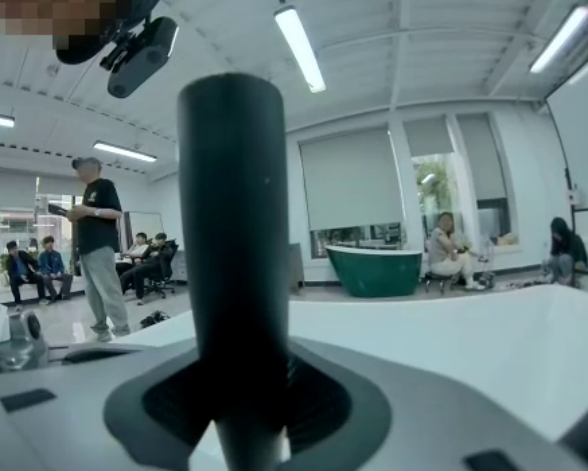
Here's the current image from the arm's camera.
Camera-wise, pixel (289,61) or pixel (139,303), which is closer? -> pixel (289,61)
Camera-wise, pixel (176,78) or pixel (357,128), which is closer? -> pixel (176,78)
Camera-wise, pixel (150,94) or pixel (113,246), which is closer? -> pixel (113,246)
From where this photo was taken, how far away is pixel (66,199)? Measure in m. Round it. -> about 2.5 m
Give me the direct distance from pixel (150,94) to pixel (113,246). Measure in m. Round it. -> about 2.0 m
